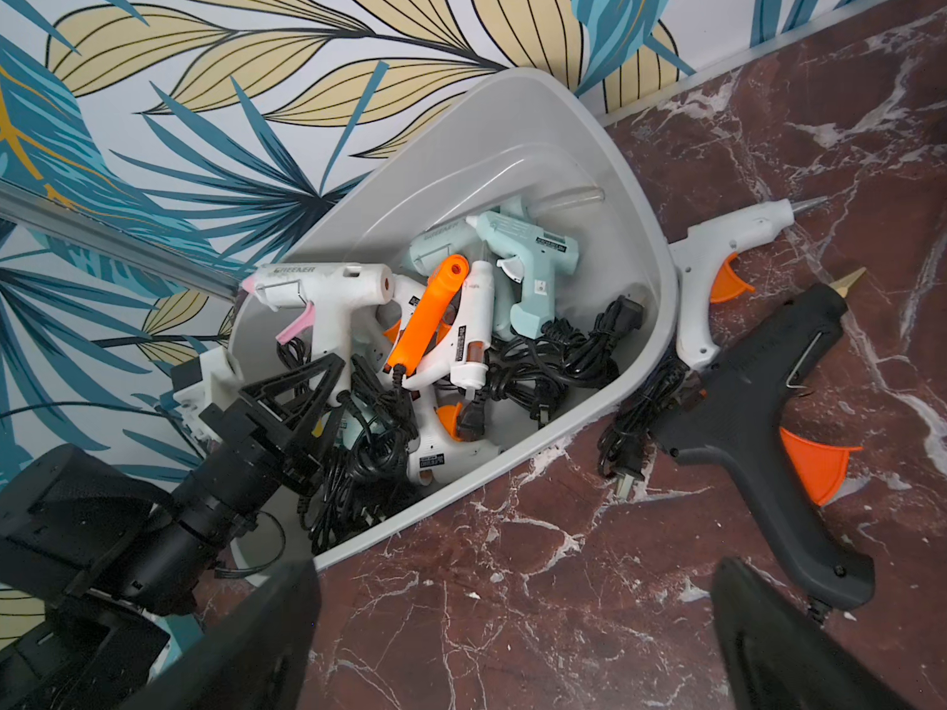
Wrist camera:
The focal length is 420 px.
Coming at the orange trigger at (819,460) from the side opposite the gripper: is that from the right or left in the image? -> right
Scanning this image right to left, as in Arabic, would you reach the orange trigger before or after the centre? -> before
